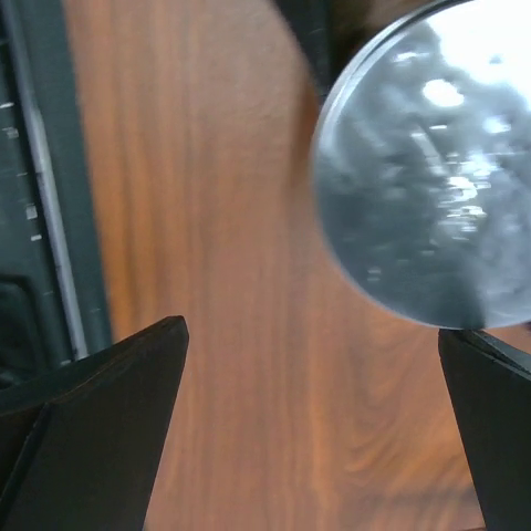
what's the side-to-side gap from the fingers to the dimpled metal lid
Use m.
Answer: Approximately 0.041m to the right.
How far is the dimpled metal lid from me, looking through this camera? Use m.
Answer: About 0.099m from the camera.
